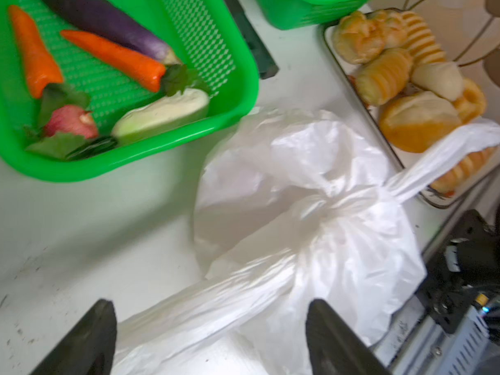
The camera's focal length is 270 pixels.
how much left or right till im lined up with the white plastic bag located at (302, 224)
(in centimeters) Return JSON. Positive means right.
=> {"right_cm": 6.7}
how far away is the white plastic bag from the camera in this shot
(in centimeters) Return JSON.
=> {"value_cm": 20.1}
